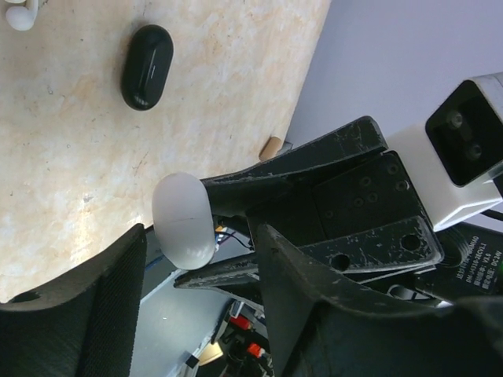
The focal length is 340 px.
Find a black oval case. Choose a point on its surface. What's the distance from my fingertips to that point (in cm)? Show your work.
Where the fingertips would meet: at (202, 232), depth ≈ 14.9 cm
Black oval case: at (151, 45), depth ≈ 25.7 cm
Ahead = object depth − fingertip depth = 25.7 − 14.9 = 10.8 cm
Right of the fingertips ≈ -3.9 cm
Down from the fingertips ≈ -12.8 cm
Distance = √(ahead² + right² + down²) = √(10.8² + (-3.9)² + (-12.8)²) = 17.2 cm
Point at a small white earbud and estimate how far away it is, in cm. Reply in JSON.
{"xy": [19, 21], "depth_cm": 18.2}
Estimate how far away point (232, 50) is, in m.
0.40
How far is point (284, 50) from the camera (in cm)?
53.9
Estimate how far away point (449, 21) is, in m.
0.58
